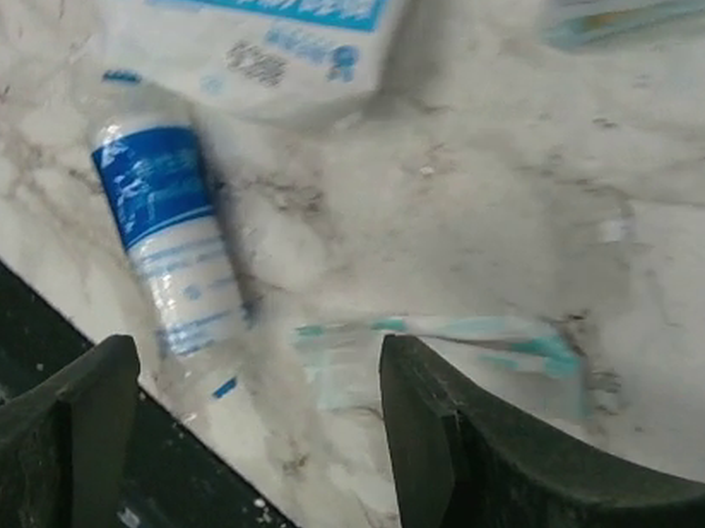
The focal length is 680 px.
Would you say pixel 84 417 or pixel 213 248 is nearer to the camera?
pixel 84 417

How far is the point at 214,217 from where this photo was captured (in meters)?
0.226

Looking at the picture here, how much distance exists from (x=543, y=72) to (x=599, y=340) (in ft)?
0.235

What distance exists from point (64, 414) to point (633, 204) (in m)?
0.141

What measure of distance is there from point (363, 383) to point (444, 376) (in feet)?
0.342

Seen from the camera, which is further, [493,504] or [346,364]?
[346,364]

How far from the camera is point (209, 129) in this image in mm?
234

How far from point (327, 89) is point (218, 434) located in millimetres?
147

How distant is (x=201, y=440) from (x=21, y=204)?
0.448ft

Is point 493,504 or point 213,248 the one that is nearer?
point 493,504

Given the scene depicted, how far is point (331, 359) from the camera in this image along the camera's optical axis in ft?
0.723

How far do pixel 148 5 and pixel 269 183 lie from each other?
67 millimetres

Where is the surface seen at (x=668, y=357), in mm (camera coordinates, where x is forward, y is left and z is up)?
(177, -79, -24)

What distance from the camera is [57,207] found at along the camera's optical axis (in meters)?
0.283

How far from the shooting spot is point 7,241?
1.004ft

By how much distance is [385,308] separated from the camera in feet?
0.700

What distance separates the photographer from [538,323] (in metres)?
0.190

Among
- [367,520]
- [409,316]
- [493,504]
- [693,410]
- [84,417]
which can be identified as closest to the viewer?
[493,504]

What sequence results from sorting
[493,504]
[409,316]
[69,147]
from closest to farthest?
[493,504] → [409,316] → [69,147]

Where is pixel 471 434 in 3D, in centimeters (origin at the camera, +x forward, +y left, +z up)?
(9.1, -1.6, -2.3)

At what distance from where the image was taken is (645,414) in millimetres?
182

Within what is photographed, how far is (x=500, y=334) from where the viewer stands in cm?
19.4

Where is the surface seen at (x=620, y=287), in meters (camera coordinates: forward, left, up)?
(0.179, -0.068, -0.006)
